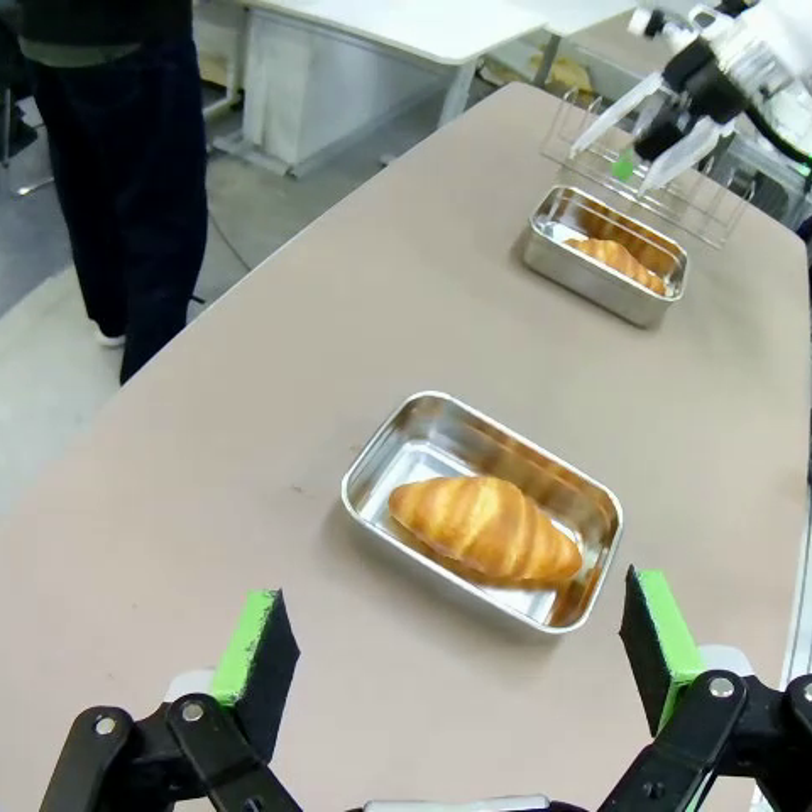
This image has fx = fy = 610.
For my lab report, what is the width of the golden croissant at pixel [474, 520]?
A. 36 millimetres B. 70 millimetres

B

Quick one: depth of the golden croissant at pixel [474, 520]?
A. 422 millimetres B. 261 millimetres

A

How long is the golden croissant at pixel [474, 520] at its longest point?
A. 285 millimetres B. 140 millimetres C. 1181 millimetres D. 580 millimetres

B

